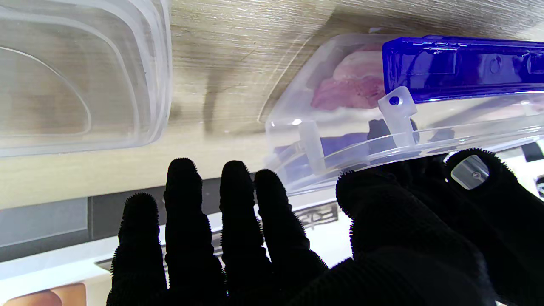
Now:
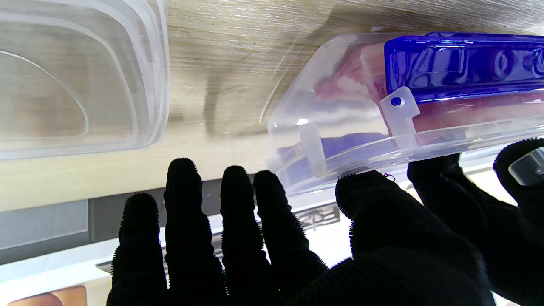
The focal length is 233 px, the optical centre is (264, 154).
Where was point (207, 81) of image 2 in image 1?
[207, 80]
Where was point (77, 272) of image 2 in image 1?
[76, 269]
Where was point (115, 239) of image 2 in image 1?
[115, 238]
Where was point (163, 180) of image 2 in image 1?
[163, 179]
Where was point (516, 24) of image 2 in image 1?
[511, 26]
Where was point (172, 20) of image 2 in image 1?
[175, 20]
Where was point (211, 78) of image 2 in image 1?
[212, 77]
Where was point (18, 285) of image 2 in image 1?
[18, 282]
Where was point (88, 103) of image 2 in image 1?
[90, 101]
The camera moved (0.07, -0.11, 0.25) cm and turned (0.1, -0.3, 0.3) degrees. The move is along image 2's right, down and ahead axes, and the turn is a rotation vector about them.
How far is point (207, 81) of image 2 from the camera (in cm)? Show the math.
In image 1: (207, 80)
Lens distortion: small
Corrected for the turn = (207, 80) rotated by (-0.1, 0.3, -0.3) degrees = (208, 81)
Shift in x = 208 - 207 = 1 px, too small to triangulate
Depth by eye ≈ 13.2 cm
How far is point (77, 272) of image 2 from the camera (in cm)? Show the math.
In image 1: (76, 269)
Lens distortion: small
Corrected for the turn = (76, 269) rotated by (-0.1, 0.3, -0.3) degrees = (78, 270)
Shift in y = 270 - 272 = -2 px, too small to triangulate
Depth by eye ≈ 33.5 cm
